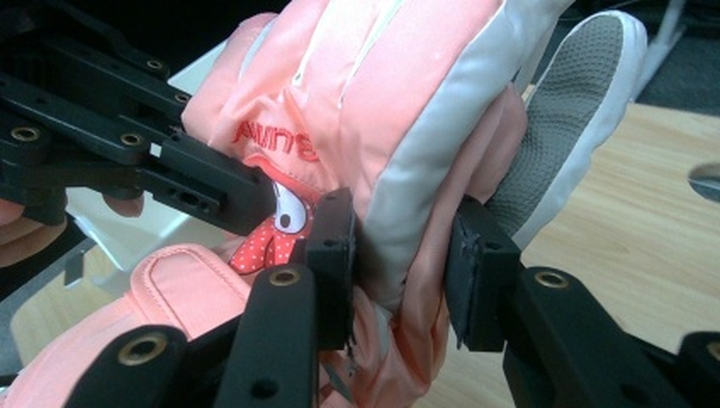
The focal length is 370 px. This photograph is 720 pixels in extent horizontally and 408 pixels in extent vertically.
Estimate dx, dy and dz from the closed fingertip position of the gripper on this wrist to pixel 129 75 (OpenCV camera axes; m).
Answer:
(-0.092, -0.053, 0.020)

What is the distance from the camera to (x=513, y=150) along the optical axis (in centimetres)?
9.5

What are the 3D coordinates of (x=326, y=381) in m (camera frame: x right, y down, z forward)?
(-0.007, 0.041, 0.084)

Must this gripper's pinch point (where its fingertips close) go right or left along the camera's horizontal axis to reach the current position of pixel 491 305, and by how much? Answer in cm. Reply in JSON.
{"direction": "right", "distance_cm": 1.8}

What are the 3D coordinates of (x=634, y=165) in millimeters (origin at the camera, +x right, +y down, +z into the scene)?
(260, -36, 347)

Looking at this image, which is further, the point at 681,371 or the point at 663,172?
the point at 663,172

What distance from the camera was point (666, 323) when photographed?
257mm

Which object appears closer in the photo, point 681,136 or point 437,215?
point 437,215

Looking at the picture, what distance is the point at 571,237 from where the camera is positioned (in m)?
0.317

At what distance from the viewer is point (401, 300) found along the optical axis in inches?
3.59

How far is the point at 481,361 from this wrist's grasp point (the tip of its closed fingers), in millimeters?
211

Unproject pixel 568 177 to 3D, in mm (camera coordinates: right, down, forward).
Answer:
(59, -7, 104)

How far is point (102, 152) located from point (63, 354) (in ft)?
0.185

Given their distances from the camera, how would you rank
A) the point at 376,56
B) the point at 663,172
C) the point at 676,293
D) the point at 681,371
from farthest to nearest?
the point at 663,172
the point at 676,293
the point at 376,56
the point at 681,371

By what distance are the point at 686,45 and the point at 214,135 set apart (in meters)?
1.762

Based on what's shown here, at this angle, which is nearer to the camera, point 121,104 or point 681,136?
point 121,104

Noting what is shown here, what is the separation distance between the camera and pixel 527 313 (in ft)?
0.209

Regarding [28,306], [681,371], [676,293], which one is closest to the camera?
[681,371]

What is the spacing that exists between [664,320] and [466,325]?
0.269 metres

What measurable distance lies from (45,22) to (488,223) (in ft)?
0.522

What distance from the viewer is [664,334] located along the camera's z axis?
0.253 m

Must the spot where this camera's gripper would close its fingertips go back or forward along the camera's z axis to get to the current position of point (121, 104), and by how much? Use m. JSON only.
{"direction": "forward", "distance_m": 0.021}

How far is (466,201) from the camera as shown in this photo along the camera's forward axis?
93 mm

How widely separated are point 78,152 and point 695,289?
1.211ft

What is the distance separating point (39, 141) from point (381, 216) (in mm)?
88

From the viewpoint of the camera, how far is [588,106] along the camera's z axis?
0.105 meters

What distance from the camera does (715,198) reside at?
0.307 m
